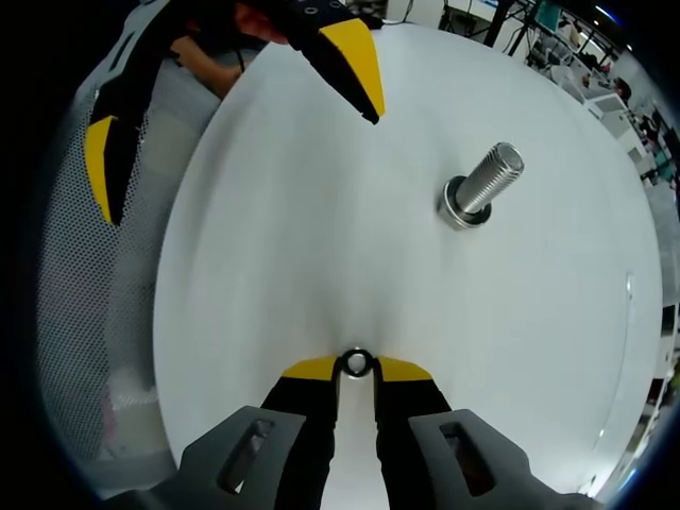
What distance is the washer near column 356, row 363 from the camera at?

Maybe 122 mm.

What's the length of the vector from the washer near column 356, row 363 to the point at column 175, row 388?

approx 147 mm

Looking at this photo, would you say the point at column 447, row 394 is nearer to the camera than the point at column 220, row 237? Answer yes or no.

yes

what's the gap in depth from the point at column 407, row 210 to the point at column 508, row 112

Looks like 29 mm.

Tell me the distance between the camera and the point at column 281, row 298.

It's about 132 mm away.

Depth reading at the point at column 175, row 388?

Around 117 mm.

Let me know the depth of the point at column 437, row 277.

Looks like 133 mm.

